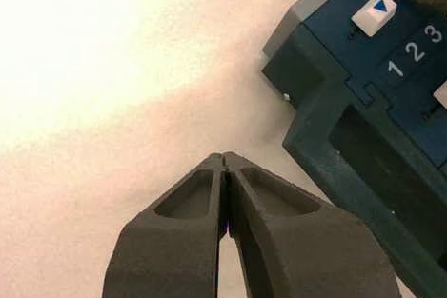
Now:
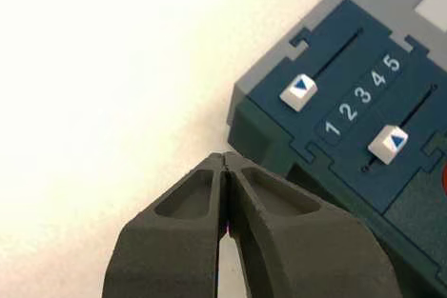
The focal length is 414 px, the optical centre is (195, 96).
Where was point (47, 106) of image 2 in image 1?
[61, 15]
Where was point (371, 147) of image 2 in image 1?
[437, 93]
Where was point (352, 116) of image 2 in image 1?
[418, 57]
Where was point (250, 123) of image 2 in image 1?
[302, 54]
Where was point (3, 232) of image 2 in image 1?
[12, 149]
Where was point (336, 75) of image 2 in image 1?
[407, 8]
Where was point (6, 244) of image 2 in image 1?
[16, 161]
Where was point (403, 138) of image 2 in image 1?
out of view
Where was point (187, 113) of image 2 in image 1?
[217, 36]
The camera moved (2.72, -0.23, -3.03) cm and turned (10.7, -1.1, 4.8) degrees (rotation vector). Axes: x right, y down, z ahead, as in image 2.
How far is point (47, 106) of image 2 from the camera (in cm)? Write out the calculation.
In image 1: (61, 15)
Lens distortion: small
Without the rotation = (61, 15) rotated by (-10.7, 1.1, -4.8) degrees = (69, 104)
Disparity in x = 69 − 47 = 22 px
Pixels from centre = 69 − 195 = -126 px
Depth = (focal length × move right − pixels from centre × move ahead) / disparity = (414 × 2.72 − (-126) × (-3.03)) / 22 = (1126.08 − 381.78) / 22 = 744.3 / 22 = 33.8 cm
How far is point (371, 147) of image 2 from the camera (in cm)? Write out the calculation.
In image 1: (437, 93)
Lens distortion: small
Without the rotation = (437, 93) rotated by (-10.7, 1.1, -4.8) degrees = (453, 150)
Disparity in x = 453 − 371 = 82 px
Pixels from centre = 453 − 195 = 258 px
Depth = (focal length × move right − pixels from centre × move ahead) / disparity = (414 × 2.72 − 258 × (-3.03)) / 82 = (1126.08 − (-781.74)) / 82 = 1907.82 / 82 = 23.3 cm
